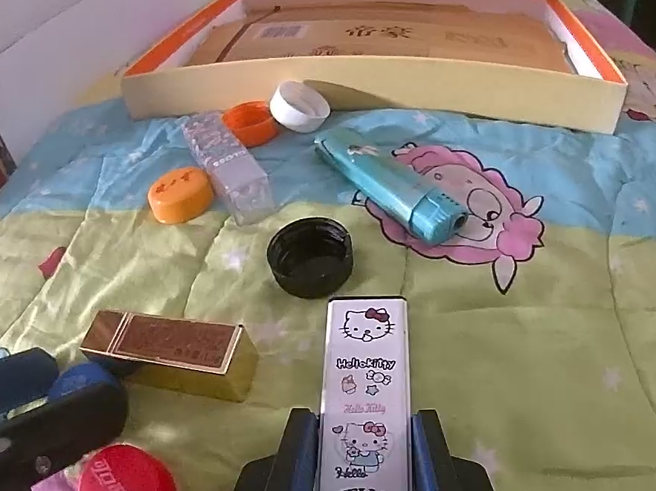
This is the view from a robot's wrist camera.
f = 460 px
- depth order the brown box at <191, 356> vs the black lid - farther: the black lid
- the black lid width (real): 3.0 cm
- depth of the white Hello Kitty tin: 11.5 cm
